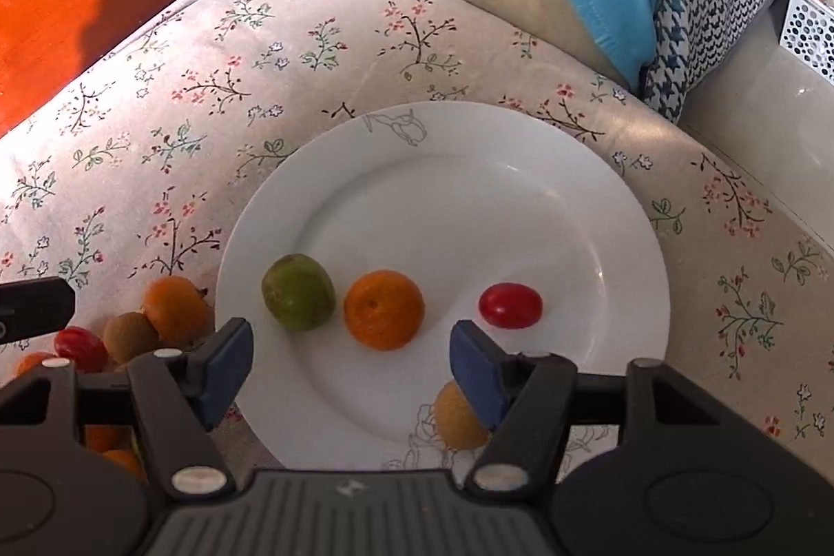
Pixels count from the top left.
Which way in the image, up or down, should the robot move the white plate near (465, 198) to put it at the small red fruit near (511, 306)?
Down

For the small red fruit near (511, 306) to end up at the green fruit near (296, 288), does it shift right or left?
Left

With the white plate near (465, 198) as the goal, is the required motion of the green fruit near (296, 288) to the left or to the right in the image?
Right

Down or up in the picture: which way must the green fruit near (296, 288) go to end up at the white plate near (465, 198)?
Up

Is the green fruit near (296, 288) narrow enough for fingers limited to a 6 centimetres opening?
Yes

